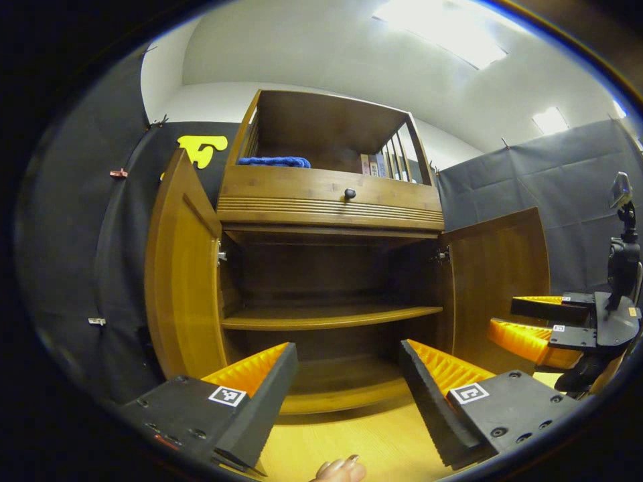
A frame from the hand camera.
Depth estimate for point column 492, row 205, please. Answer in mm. 1019 mm.
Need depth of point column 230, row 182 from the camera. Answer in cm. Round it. Roughly 44 cm.
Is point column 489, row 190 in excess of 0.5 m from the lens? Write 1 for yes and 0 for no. 1
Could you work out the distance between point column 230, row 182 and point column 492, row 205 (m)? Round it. Close to 1.41 m.
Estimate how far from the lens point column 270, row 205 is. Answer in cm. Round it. I'd say 44 cm.
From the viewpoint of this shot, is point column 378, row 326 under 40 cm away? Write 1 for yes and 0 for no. 0
